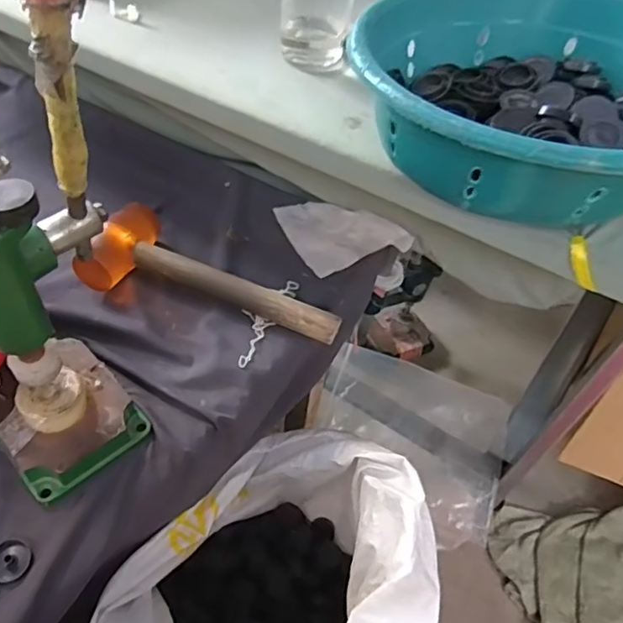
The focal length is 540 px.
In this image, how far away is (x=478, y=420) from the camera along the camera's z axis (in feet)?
2.916

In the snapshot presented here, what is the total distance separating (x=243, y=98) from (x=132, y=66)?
0.423 feet

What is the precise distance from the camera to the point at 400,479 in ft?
1.862

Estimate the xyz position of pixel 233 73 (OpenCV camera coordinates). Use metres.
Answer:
(-0.084, -0.231, 0.552)

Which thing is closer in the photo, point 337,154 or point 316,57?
point 337,154

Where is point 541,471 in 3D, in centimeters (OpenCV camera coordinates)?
(39.8, 29.6, 103.5)

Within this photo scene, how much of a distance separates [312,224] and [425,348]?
61.6 cm

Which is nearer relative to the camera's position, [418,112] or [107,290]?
[418,112]

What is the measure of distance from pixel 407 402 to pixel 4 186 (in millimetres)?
754

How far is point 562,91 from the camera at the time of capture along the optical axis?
0.479 metres

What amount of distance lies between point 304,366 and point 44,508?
0.312 metres

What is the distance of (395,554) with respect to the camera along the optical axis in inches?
20.50

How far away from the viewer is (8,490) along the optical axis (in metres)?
0.410

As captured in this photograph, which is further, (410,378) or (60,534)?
(410,378)

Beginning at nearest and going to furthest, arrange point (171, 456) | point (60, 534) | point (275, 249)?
1. point (60, 534)
2. point (171, 456)
3. point (275, 249)

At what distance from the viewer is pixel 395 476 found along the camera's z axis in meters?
0.572

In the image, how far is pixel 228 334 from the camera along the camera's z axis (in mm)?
552

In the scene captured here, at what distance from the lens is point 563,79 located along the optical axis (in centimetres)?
50.1

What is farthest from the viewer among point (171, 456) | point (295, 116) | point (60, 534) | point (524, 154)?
point (295, 116)

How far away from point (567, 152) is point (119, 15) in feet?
1.709

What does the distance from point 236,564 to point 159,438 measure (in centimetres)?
29.7

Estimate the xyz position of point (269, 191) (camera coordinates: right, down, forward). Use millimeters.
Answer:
(-65, -155, 733)

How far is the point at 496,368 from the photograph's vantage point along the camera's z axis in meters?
1.238
